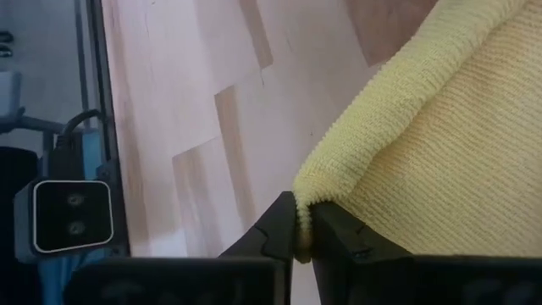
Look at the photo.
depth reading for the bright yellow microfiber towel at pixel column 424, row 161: 4 inches
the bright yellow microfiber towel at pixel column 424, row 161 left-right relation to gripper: right
